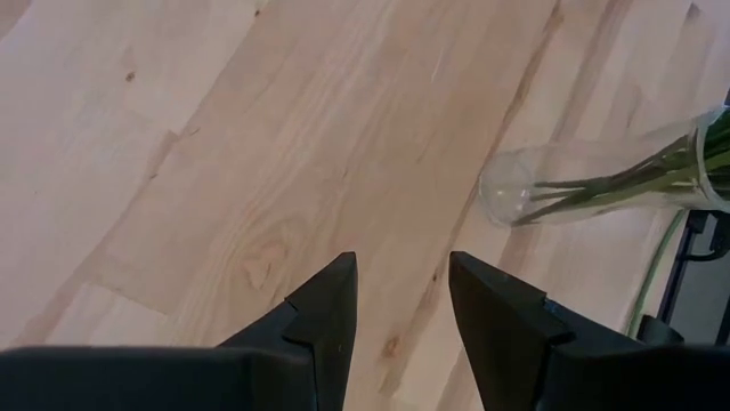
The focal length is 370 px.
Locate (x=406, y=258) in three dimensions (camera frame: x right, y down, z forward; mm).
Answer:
(27, 35, 263)

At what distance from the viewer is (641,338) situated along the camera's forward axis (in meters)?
0.331

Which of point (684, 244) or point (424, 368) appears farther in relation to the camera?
point (684, 244)

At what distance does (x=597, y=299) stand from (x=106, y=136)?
15.22 inches

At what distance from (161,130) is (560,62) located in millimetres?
317

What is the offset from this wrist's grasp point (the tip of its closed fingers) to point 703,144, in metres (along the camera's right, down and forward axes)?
(0.132, -0.047, 0.045)

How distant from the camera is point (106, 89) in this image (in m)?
0.205

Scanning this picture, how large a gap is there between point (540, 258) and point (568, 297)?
4.6 cm

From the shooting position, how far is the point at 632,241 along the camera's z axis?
340 mm

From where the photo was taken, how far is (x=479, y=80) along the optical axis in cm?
28.9

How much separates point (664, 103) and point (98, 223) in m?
0.485

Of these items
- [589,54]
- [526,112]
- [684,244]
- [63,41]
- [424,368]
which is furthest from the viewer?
[684,244]

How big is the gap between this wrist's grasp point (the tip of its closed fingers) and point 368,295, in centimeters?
14.8

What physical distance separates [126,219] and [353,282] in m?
0.176

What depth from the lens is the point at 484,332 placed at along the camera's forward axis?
0.082 m

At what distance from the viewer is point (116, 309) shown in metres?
0.203

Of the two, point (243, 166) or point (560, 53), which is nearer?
point (243, 166)

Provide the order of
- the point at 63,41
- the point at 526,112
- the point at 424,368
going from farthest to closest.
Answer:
the point at 526,112
the point at 424,368
the point at 63,41

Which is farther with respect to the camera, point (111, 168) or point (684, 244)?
point (684, 244)

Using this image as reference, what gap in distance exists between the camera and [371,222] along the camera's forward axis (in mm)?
255

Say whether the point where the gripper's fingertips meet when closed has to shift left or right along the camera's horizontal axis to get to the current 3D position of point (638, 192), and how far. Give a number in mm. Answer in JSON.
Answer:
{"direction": "right", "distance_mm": 119}

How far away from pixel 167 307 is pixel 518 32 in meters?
0.328

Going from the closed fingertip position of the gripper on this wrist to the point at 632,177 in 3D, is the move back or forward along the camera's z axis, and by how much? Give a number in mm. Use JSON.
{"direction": "forward", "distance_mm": 69}

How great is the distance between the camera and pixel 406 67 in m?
0.268

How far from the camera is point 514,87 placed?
0.301m

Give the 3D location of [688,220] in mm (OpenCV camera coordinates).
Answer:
(323, 12, 368)

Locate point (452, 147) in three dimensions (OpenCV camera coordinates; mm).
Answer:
(64, -46, 278)
